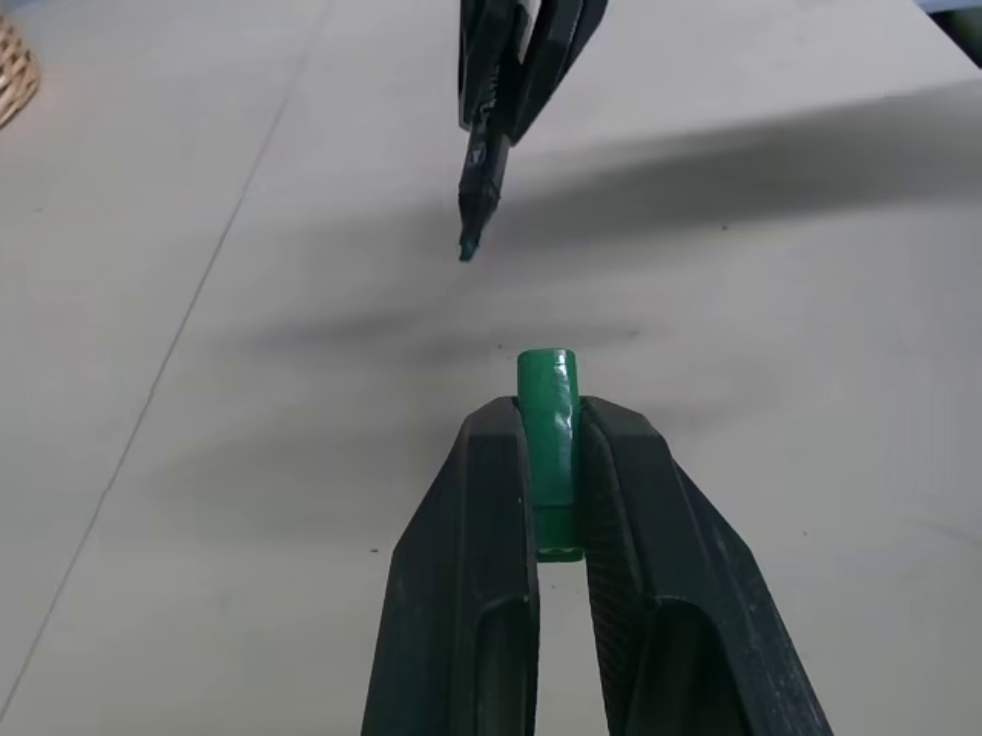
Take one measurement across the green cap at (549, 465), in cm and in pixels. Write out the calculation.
Actual span ≈ 3.3 cm
Endpoints: (547, 348), (551, 560)
Span in pixels = √((551 - 547)² + (560 - 348)²) = 212 px
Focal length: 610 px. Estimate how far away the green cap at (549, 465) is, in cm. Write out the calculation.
Depth = focal length · actual span / span in pixels = 610 · 3.3 / 212 = 9.5 cm
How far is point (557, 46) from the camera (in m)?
0.161
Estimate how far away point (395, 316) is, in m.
0.244
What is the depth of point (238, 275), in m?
0.283
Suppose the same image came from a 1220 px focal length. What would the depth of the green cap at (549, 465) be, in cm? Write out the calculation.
Depth = focal length · actual span / span in pixels = 1220 · 3.3 / 212 = 19.0 cm
